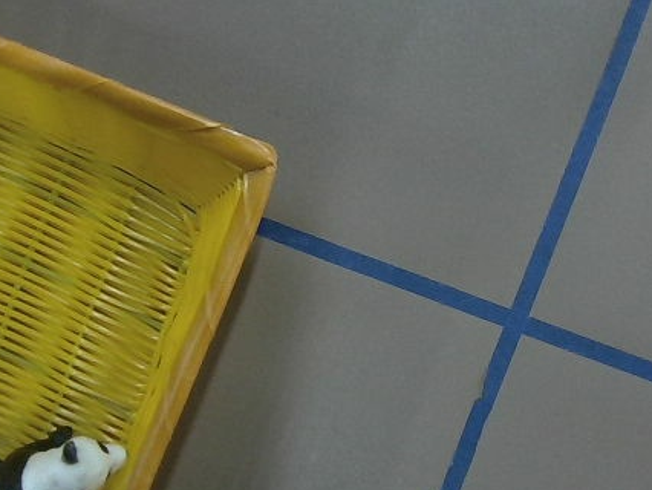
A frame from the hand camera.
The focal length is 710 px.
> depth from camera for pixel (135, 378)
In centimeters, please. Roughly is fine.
The camera is 37cm from pixel (135, 378).
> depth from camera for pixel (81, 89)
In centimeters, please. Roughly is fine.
The camera is 30cm from pixel (81, 89).
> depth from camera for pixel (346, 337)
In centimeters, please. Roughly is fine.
The camera is 37cm from pixel (346, 337).
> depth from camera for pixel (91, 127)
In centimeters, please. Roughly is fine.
The camera is 33cm from pixel (91, 127).
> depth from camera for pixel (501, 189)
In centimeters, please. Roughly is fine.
The camera is 36cm from pixel (501, 189).
